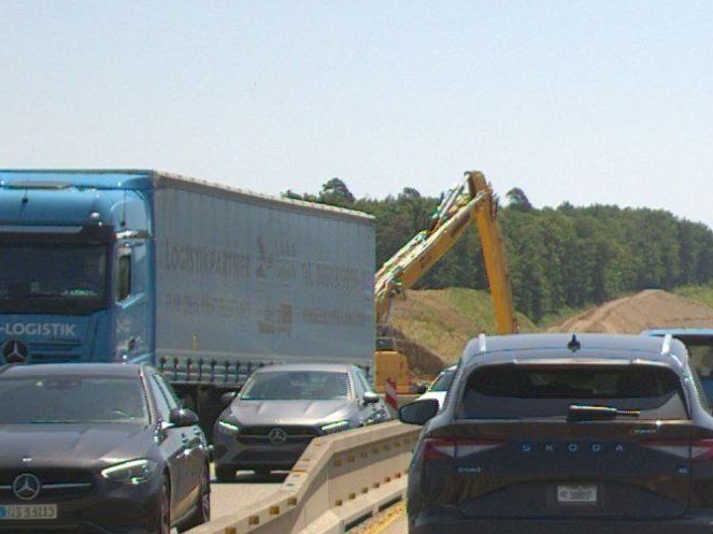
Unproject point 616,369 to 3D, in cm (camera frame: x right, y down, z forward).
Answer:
(133, 52, 1889)

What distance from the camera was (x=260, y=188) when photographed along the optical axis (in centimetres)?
5413

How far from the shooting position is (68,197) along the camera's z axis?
159 ft

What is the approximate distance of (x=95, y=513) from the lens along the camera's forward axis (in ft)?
87.7

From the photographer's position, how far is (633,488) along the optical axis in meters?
18.7

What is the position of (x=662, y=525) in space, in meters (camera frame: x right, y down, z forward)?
(1.56, 1.31, 18.70)

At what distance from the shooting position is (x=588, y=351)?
747 inches

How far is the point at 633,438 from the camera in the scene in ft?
61.2

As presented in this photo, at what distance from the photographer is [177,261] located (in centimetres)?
4967

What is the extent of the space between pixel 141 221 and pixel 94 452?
70.9 feet

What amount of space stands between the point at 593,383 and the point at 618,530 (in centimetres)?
82

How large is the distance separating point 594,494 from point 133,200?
29.9 meters

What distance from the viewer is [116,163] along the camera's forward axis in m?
50.8

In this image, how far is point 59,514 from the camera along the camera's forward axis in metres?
26.7

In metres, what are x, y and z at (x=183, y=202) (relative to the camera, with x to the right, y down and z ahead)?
(-2.33, -0.87, 49.93)
